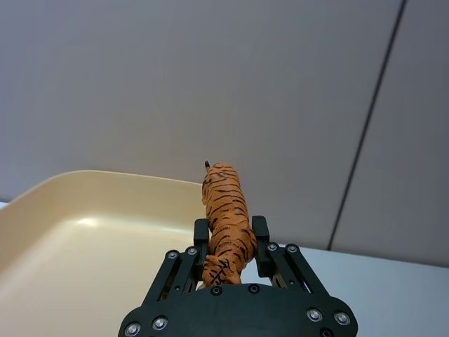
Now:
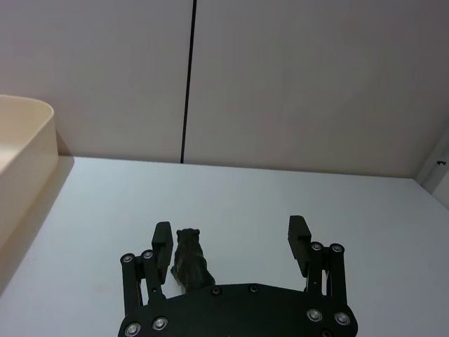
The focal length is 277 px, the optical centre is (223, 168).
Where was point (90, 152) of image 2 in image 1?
hidden
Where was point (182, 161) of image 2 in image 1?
[329, 248]
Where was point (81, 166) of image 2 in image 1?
hidden
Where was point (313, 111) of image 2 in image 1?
out of view
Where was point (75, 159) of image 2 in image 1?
hidden
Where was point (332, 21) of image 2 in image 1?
out of view
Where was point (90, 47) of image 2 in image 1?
[266, 143]
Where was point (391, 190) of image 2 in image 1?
out of view
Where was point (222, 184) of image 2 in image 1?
[385, 285]
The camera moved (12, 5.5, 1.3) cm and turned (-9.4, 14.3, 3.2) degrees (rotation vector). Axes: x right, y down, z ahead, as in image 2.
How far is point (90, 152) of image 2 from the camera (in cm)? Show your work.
Match in image 1: hidden, so can't triangulate
Depth by eye ≈ 40.9 cm
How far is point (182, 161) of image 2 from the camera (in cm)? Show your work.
Match in image 1: (329, 248)
Lens distortion: small
Corrected for the turn = (329, 248) rotated by (9.4, -14.3, -3.2) degrees = (256, 194)
Parallax in x = 256 − 182 = 74 px
Pixels from centre = 256 − 223 = 33 px
Depth = (focal length × move right − pixels from centre × move ahead) / parallax = (277 × 12 − 33 × 1.3) / 74 = (3324 − 42.9) / 74 = 3281.1 / 74 = 44.3 cm
